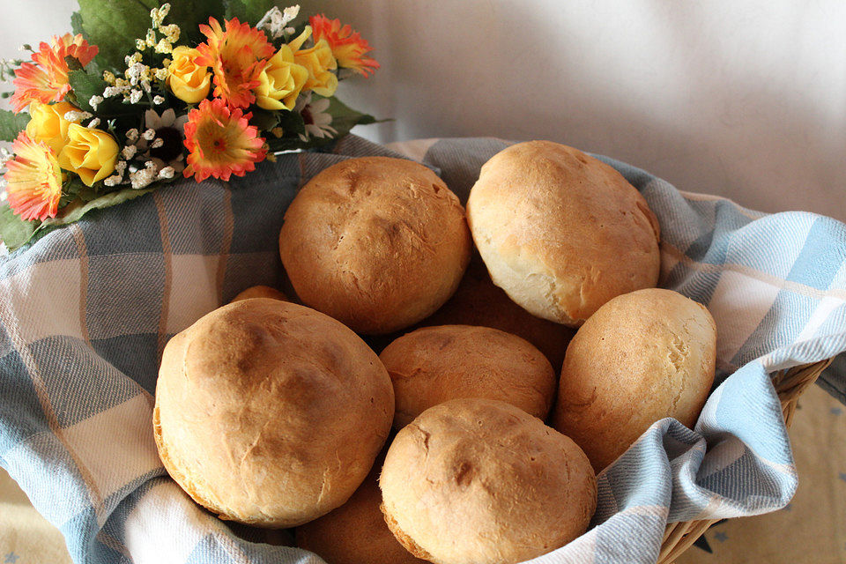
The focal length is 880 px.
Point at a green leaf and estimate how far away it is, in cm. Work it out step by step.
Location: (93, 204)
Edges: (39, 226), (158, 184)
Size in the image = √((158 - 39)² + (226 - 184)²) = 126 px
Actual size ≈ 6.5 cm
Depth = focal length × actual size / size in the image = 880 × 6.5 / 126 = 45.4 cm
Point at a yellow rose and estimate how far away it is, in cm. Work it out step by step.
Location: (280, 81)
Edges: (269, 108), (293, 51)
Size in the image = √((293 - 269)² + (108 - 51)²) = 62 px
Actual size ≈ 3.4 cm
Depth = focal length × actual size / size in the image = 880 × 3.4 / 62 = 48.3 cm
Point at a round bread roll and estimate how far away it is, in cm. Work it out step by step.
Location: (270, 412)
Edges: (155, 404), (389, 421)
Size in the image = √((389 - 155)² + (421 - 404)²) = 235 px
Actual size ≈ 10.1 cm
Depth = focal length × actual size / size in the image = 880 × 10.1 / 235 = 37.8 cm
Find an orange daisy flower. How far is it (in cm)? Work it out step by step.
Location: (234, 59)
Edges: (226, 20), (243, 107)
Size in the image = √((243 - 226)² + (107 - 20)²) = 89 px
Actual size ≈ 4.7 cm
Depth = focal length × actual size / size in the image = 880 × 4.7 / 89 = 46.5 cm
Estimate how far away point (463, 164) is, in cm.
55.7
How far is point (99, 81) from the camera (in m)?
0.452
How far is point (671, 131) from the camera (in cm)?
59.0
